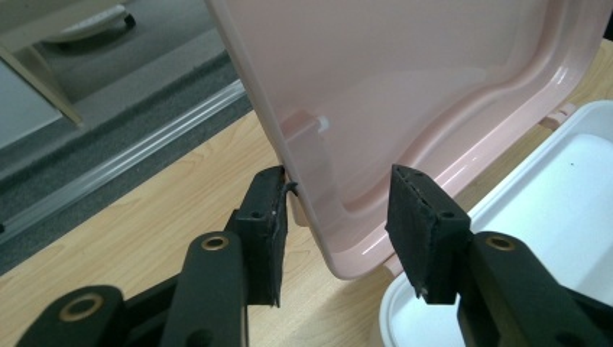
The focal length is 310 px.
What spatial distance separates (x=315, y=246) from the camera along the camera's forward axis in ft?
0.981

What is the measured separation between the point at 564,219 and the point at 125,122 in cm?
137.8

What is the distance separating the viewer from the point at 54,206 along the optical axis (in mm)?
1078

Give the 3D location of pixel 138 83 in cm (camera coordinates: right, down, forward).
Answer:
(-73.0, -39.2, 134.9)

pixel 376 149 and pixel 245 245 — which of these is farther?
pixel 376 149

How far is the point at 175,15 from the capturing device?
1.595m

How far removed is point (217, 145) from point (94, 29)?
156.4 centimetres

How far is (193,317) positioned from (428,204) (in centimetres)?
5.7

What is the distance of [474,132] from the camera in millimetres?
185

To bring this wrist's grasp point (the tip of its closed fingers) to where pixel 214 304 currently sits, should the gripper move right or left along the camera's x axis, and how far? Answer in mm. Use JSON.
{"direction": "left", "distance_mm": 25}

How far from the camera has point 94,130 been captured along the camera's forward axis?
123.2 centimetres

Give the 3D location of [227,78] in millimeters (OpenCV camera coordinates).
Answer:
(-332, -398, 1314)

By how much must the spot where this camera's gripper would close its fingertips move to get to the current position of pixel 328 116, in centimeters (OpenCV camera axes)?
(-0.1, -3.0, 0.7)

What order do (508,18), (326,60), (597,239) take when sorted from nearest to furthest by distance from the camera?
(326,60) → (508,18) → (597,239)

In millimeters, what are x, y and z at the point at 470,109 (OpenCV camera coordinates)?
(95, -38, 182)

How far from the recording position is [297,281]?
285 mm

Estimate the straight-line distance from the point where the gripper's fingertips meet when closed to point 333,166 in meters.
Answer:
0.022

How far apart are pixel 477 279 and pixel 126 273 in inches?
12.84

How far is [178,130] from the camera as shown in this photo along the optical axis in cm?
119.6

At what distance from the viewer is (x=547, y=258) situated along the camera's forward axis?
0.266m

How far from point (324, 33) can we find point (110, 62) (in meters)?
1.682

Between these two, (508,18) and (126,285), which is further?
(126,285)

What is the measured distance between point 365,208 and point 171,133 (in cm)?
117.9

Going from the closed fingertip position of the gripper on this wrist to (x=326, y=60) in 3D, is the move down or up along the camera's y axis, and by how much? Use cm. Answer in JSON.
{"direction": "up", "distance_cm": 4.7}

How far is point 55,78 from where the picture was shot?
1405 millimetres

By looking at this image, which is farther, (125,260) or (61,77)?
(61,77)

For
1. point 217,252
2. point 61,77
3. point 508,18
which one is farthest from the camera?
point 61,77
